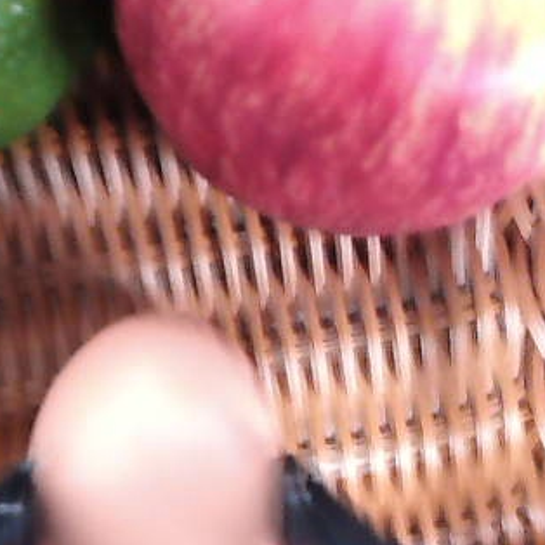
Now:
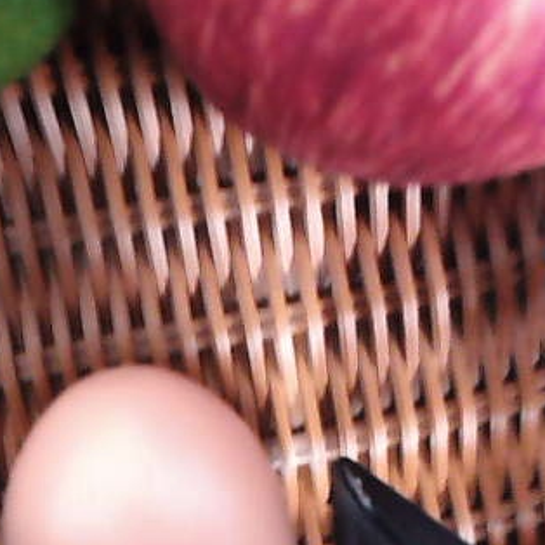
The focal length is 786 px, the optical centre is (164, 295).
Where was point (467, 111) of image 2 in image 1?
[389, 180]
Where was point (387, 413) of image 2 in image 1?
[356, 436]
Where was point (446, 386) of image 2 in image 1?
[409, 411]
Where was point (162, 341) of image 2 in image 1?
hidden
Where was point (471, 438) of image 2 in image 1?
[433, 459]
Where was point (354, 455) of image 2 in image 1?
[326, 473]
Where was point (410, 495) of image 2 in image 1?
[379, 510]
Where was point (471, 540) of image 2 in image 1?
out of view
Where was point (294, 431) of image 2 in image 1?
hidden
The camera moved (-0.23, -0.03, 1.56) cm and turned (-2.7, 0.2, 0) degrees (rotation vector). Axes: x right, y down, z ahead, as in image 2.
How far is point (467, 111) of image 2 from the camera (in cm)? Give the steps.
Same point in image 1: (389, 180)
Lens distortion: small
Without the rotation = (389, 180) rotated by (2.7, -0.2, 0) degrees = (388, 142)
Disparity in x = 388 - 467 = -79 px
Pixels from centre = 388 - 164 = 224 px
Depth = (focal length × move right - pixels from centre × move ahead) / disparity = (786 × (-0.23) - 224 × 1.56) / (-79) = (-180.78 - 349.44) / (-79) = -530.22 / (-79) = 6.7 cm
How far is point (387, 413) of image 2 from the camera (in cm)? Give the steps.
Same point in image 1: (356, 436)
Lens distortion: small
Without the rotation = (356, 436) rotated by (2.7, -0.2, 0) degrees = (352, 398)
Disparity in x = 352 - 387 = -35 px
Pixels from centre = 352 - 164 = 188 px
Depth = (focal length × move right - pixels from centre × move ahead) / disparity = (786 × (-0.23) - 188 × 1.56) / (-35) = (-180.78 - 293.28) / (-35) = -474.06 / (-35) = 13.5 cm
